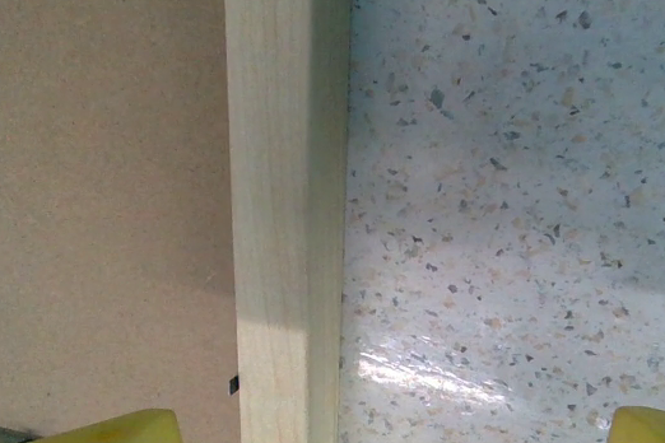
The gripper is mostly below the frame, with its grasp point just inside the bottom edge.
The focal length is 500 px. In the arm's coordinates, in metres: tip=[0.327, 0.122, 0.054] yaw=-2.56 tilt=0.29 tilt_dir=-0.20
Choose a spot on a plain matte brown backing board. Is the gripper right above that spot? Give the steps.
Plain matte brown backing board: pixel (107, 313)
Spot straight below the gripper: (425, 337)
Gap right in the image ≈ -0.098 m
Gap up in the image ≈ 0.000 m
Image right, in the arm's axes = (cos(yaw), sin(yaw)) = (cos(-2.56), sin(-2.56)) = (-0.836, -0.549)
Image up, in the arm's axes = (-sin(yaw), cos(yaw)) = (0.549, -0.836)
Move = gap right · image right + gap up · image up = -0.098 · (-0.836, -0.549) + 0.000 · (0.549, -0.836) = (0.082, 0.054) m
New position = tip + move = (0.327, 0.122) + (0.082, 0.054) = (0.409, 0.176) m
Length of the move = √(0.082² + 0.054²) = 0.098 m
Lined up (within 0.02 m)? 0.098 ≥ 0.02, so no
